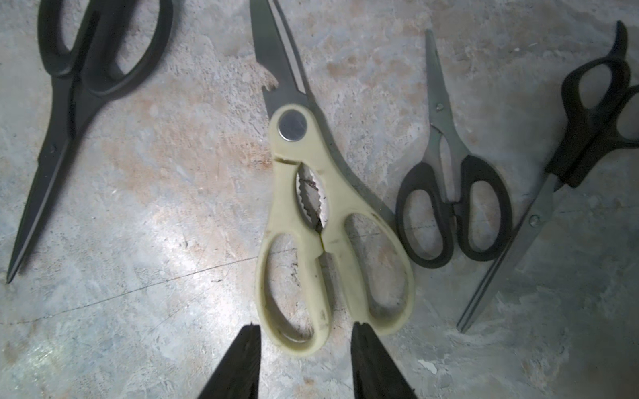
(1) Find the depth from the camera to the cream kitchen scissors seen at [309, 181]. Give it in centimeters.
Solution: About 14.9 centimeters
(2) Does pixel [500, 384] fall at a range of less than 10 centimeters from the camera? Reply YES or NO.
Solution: NO
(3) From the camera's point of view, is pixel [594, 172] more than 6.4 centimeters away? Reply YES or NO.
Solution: YES
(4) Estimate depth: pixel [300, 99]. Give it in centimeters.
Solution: About 14.4 centimeters
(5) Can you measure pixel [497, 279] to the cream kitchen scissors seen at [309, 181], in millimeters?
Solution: About 116 millimeters
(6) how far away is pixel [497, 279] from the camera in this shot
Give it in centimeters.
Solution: About 16.0 centimeters
